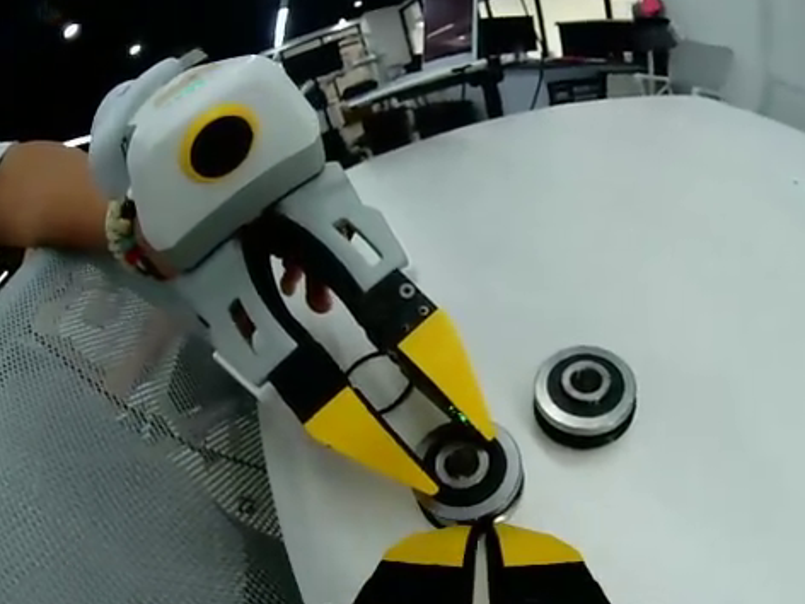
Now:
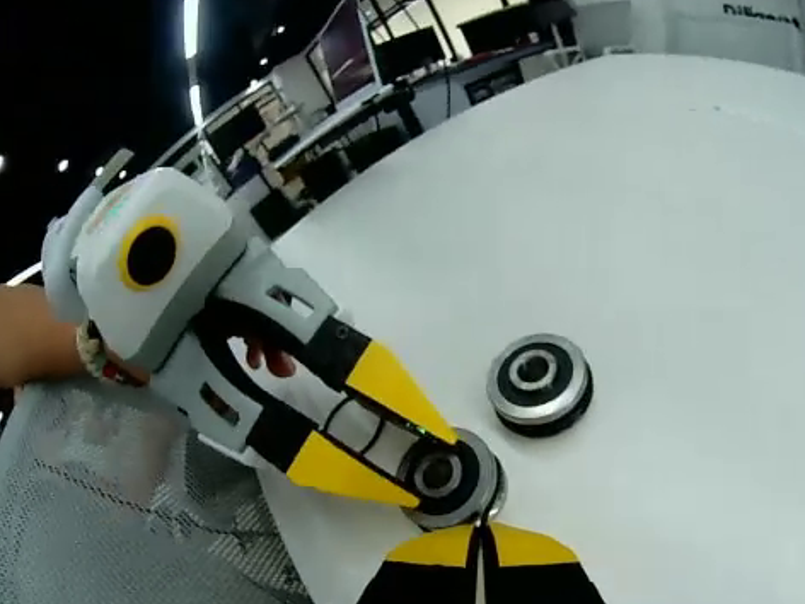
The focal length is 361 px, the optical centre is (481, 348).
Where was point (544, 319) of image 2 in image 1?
[599, 334]
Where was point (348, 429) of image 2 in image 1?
[369, 384]
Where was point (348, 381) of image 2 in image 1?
[401, 345]
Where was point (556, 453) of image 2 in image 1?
[586, 466]
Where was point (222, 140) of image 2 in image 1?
[295, 68]
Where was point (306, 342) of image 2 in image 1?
[365, 289]
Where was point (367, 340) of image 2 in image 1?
[432, 307]
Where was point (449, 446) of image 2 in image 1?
[484, 440]
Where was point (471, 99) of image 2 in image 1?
[552, 98]
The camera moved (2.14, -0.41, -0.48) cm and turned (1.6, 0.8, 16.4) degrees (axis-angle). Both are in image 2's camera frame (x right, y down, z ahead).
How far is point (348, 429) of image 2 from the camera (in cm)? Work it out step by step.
Match in image 1: (369, 384)
Lens distortion: too large to triangulate
Depth ~ 18.7 cm
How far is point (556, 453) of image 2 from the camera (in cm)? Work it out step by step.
Match in image 1: (586, 466)
Lens distortion: too large to triangulate
Depth ~ 13.8 cm
